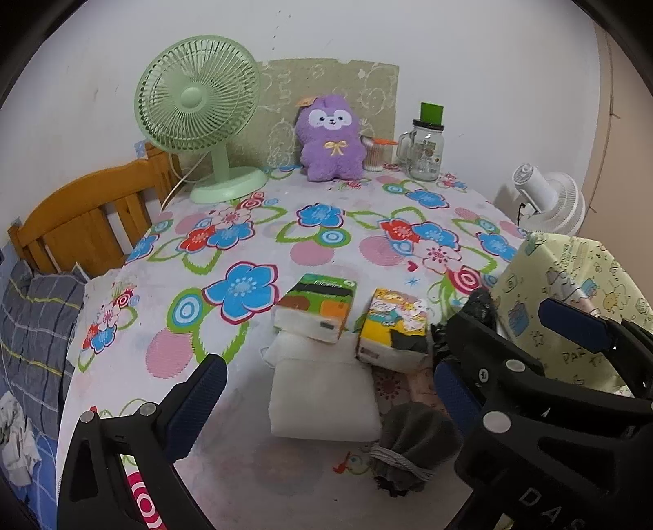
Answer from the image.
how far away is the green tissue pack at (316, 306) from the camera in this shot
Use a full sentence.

In this image, the depth of the green tissue pack at (316, 306) is roughly 18.4 centimeters.

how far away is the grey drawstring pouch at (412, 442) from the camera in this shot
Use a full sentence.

In this image, the depth of the grey drawstring pouch at (412, 442) is roughly 11.4 centimeters.

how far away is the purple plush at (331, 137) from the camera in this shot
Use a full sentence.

In this image, the depth of the purple plush at (331, 137) is roughly 44.4 centimeters.

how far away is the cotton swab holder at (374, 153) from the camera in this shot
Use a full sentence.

In this image, the depth of the cotton swab holder at (374, 153) is roughly 51.7 centimeters.

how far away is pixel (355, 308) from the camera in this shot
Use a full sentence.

In this image, the depth of pixel (355, 308) is roughly 24.2 centimeters.

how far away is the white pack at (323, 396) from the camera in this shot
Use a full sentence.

In this image, the depth of the white pack at (323, 396) is roughly 15.5 centimeters.

